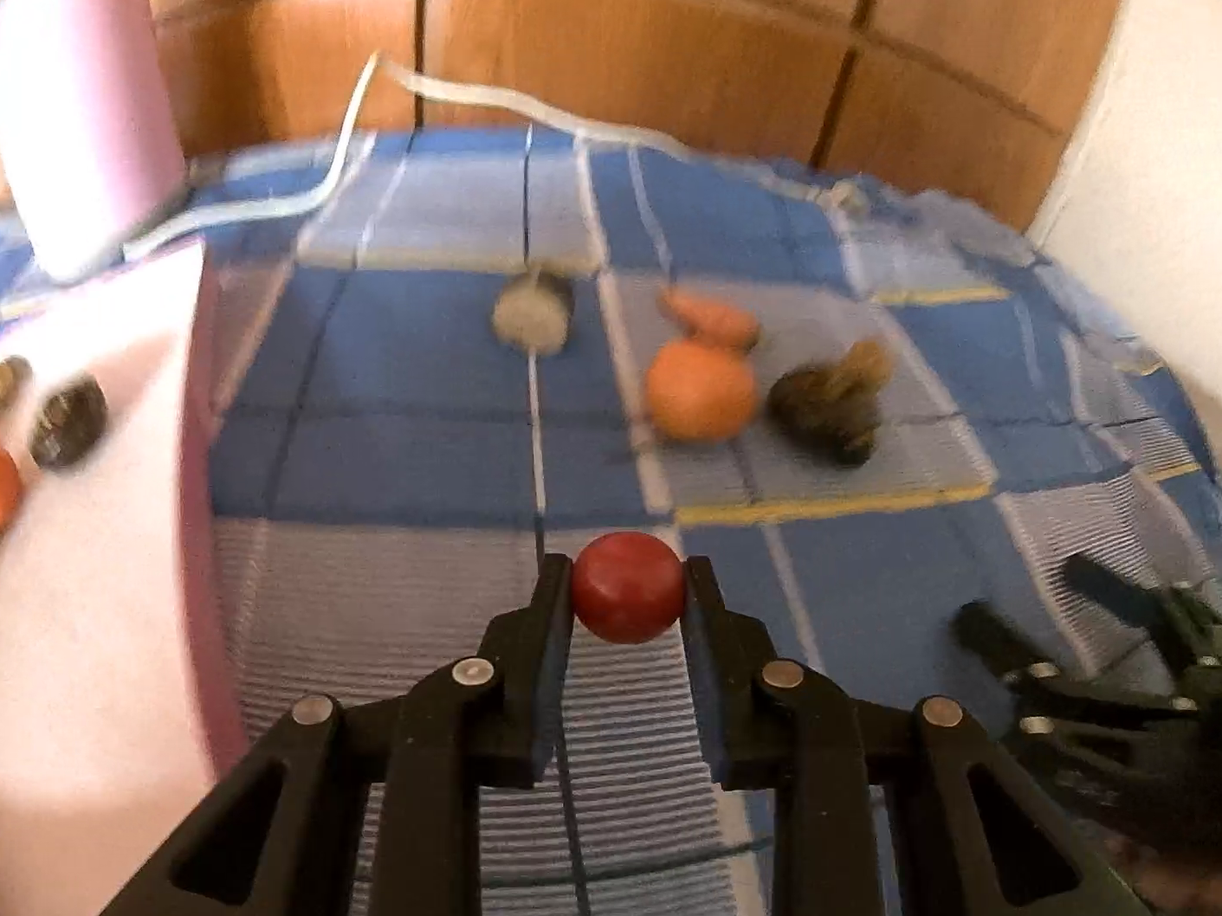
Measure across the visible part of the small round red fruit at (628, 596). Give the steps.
True span ≈ 2.4 cm
Endpoints: (628, 532), (628, 644)
Apparent span = 644 − 532 = 112 px
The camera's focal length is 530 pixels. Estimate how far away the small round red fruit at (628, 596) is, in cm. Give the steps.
Distance = focal length × true span / apparent span = 530 × 2.4 / 112 = 11.4 cm
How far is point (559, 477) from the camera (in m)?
0.182
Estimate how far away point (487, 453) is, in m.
0.183
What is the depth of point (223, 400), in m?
0.171
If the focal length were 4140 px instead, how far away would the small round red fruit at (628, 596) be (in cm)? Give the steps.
Distance = focal length × true span / apparent span = 4140 × 2.4 / 112 = 88.7 cm
